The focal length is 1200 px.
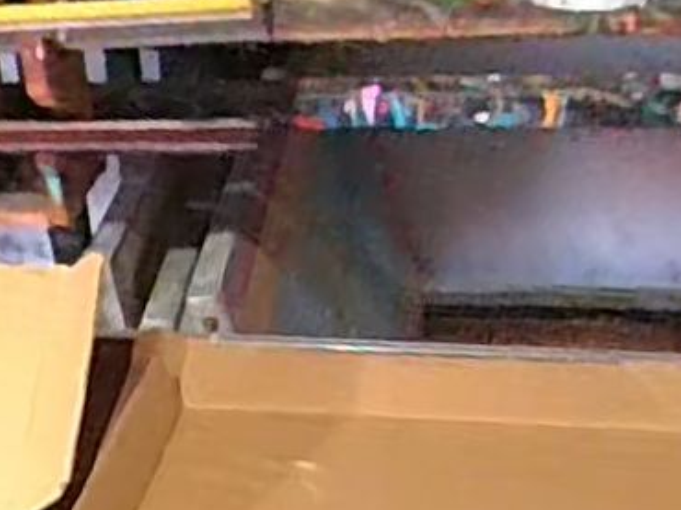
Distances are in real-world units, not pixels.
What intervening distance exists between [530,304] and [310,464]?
42.17 inches

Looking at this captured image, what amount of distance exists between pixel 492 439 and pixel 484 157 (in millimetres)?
1010

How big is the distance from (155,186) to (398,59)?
0.209 m

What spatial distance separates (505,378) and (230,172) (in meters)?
0.351

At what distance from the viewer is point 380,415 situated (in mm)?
665

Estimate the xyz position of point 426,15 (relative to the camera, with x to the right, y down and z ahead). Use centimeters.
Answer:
(6.3, -18.0, 92.7)

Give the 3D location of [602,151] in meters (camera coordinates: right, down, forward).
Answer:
(0.339, -0.133, 1.629)

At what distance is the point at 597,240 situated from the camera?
5.494ft

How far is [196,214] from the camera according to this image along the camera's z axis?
0.952 meters

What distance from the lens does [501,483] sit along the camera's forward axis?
2.055 ft

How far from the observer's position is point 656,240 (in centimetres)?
169.6

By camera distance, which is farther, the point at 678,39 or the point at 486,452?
the point at 678,39

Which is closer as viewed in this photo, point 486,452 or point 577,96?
point 486,452

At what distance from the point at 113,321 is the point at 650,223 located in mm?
1025

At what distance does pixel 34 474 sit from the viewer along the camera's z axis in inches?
21.43

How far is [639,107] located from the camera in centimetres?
85.2

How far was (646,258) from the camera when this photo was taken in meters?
1.697

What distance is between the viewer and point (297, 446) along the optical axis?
641 mm

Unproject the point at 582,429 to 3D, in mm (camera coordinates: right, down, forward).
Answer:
(128, 94, 653)

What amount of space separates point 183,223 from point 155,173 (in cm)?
4.7

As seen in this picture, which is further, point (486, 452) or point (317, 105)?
point (317, 105)
